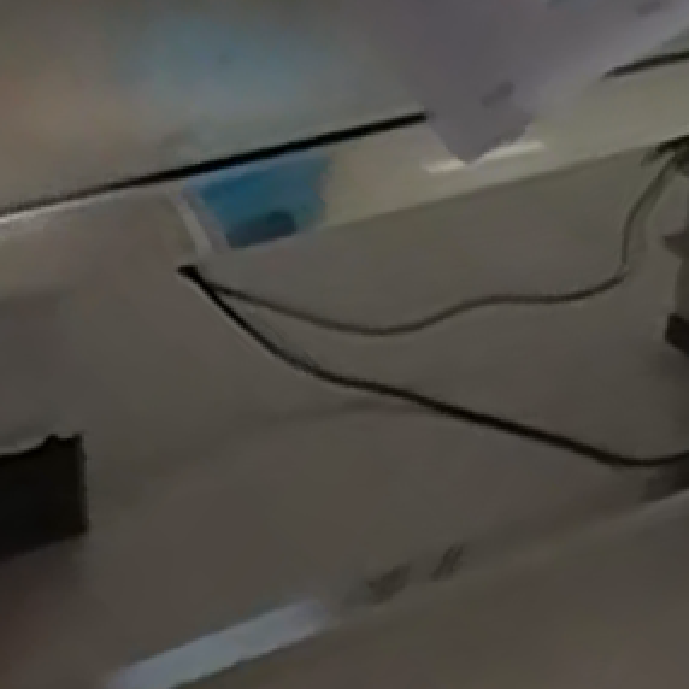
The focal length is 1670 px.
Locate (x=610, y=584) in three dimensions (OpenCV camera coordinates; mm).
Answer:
(181, 163, 1150)

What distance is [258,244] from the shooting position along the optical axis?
4.338ft

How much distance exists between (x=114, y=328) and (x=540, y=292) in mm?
416

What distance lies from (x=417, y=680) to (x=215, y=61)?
692 millimetres

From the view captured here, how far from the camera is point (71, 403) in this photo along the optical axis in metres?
1.269

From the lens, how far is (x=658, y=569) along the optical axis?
1163 millimetres

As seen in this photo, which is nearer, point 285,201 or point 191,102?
point 191,102

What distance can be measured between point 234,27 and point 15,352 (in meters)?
0.782

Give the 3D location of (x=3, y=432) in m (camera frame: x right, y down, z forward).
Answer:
(-0.254, 0.065, 1.250)

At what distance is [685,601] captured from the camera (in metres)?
1.162

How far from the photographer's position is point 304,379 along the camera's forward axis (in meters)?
1.408

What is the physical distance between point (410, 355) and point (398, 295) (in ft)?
0.201

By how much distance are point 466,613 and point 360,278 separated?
37.2 centimetres

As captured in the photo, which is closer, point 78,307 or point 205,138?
point 205,138

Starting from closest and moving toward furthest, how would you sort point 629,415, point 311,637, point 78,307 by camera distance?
point 311,637
point 78,307
point 629,415

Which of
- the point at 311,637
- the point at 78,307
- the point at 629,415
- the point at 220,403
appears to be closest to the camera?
the point at 311,637

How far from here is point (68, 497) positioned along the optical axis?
1.281 metres

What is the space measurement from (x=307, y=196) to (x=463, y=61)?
3.123 ft

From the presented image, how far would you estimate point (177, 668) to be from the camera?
1.025m

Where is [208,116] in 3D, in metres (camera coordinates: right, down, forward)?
(-0.039, -0.064, 0.469)

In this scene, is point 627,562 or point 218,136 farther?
point 627,562

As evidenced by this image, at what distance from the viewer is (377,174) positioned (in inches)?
53.54

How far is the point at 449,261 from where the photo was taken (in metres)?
1.435
